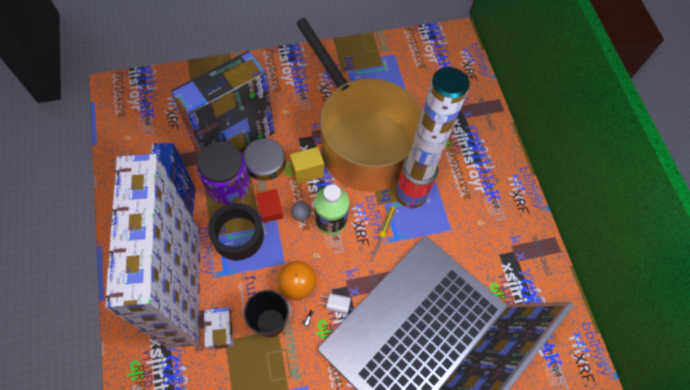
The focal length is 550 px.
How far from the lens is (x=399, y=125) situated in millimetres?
1189

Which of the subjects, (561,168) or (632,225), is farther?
(561,168)

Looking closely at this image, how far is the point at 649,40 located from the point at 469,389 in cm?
157.8

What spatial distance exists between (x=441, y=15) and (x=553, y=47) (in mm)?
1381

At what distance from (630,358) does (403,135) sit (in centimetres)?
59.6

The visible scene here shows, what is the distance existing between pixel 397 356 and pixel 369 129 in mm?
474

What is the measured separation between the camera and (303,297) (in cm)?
99.0

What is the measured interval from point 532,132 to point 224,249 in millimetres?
663

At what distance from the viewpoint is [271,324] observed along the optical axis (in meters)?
1.001

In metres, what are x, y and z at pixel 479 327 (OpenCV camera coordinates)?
(0.245, 0.242, 1.005)

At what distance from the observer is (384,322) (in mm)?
1003

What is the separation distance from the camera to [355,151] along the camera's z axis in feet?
3.799

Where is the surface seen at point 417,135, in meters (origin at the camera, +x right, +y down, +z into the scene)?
(0.117, -0.097, 0.896)

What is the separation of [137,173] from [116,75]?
21.58 inches

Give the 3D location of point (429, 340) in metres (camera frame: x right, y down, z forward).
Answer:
(0.151, 0.263, 0.993)

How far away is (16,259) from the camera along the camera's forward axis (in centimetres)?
179.4

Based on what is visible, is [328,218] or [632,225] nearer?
[632,225]

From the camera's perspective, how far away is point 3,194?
6.190ft

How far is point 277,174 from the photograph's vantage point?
3.667 ft

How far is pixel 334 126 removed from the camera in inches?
46.51
